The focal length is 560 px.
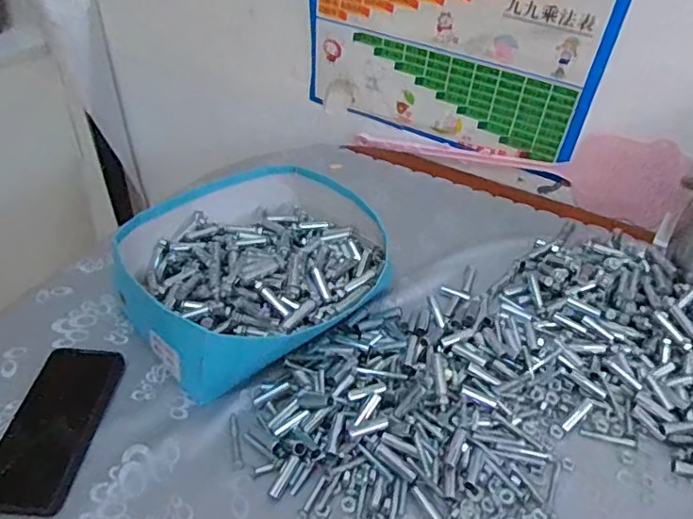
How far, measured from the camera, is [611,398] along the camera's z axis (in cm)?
58.7

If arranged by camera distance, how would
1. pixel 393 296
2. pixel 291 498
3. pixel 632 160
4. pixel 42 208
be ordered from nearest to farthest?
pixel 291 498
pixel 393 296
pixel 632 160
pixel 42 208

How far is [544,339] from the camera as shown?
2.099 feet

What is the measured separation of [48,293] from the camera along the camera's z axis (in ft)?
2.243

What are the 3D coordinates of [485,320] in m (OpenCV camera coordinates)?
(0.161, 0.070, 0.653)

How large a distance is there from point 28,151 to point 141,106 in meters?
0.257

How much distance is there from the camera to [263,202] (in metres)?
0.772

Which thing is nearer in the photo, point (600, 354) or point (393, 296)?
point (600, 354)

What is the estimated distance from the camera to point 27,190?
124.3 centimetres

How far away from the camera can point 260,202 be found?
77.0cm

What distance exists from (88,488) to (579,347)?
51.2 cm

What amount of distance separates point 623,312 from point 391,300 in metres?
0.271

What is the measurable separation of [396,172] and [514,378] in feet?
1.468

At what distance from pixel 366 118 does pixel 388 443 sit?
2.055 feet

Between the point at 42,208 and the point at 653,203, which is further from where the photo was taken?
the point at 42,208

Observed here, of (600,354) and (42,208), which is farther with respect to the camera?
(42,208)

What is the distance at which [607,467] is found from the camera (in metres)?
0.547

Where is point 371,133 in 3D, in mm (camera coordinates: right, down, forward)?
(45, -229, 1002)

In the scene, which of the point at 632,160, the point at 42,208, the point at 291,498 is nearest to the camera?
the point at 291,498

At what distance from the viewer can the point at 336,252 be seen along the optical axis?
2.182 ft

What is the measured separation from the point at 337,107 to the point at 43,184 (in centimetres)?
72.4

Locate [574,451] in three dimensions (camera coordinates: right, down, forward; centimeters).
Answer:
(22.2, 18.6, 55.5)

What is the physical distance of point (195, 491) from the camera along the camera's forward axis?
1.675 feet
